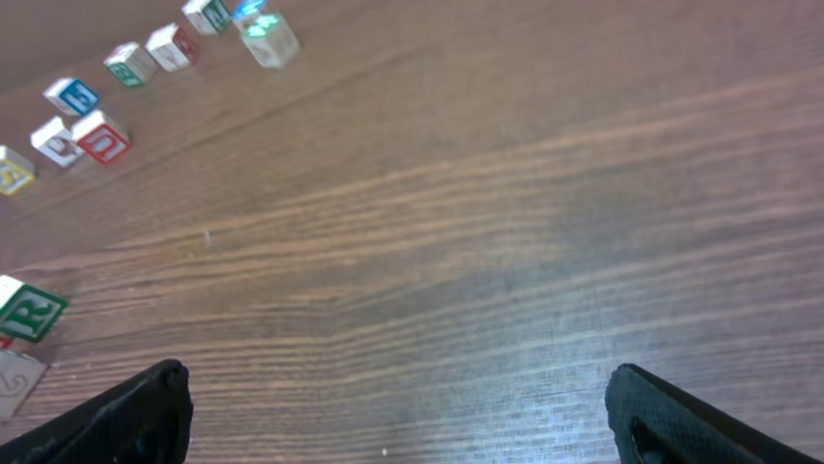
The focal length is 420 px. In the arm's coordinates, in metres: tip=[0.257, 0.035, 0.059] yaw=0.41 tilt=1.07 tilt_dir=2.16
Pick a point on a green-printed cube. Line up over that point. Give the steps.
Green-printed cube: at (32, 308)
Going straight down, the gripper lands at: (470, 435)
Offset right in the image: about -0.270 m
Offset up in the image: about 0.083 m
Image right, in the arm's axes = (cos(yaw), sin(yaw)) = (cos(0.41), sin(0.41)) = (0.917, 0.399)
Image up, in the arm's axes = (-sin(yaw), cos(yaw)) = (-0.399, 0.917)
Move = offset right * image right + offset up * image up = -0.270 * (0.917, 0.399) + 0.083 * (-0.399, 0.917) = (-0.281, -0.032) m
Target = tip + move = (0.257, 0.035) + (-0.281, -0.032) = (-0.024, 0.003) m
Length of the move = sqrt((-0.281)^2 + (-0.032)^2) = 0.283 m
Lined up to begin with (within 0.02 m)? 0.283 >= 0.02, so no
